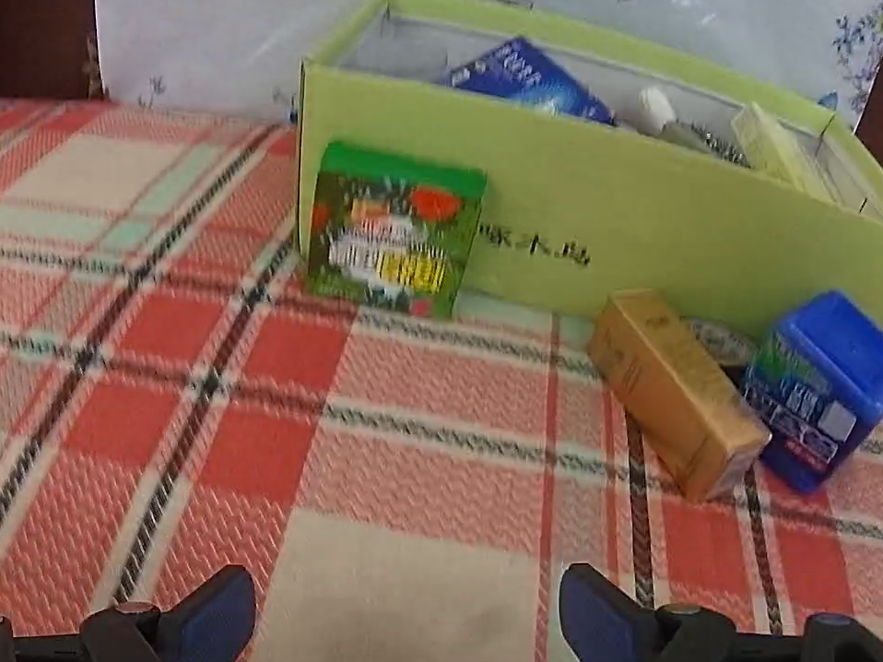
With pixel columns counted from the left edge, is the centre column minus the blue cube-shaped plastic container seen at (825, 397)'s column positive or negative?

Negative.

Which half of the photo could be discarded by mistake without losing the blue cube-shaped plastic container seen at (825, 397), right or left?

Left.

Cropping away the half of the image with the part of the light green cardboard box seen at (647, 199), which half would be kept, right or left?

Left.

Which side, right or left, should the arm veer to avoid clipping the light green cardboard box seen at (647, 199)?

Left.

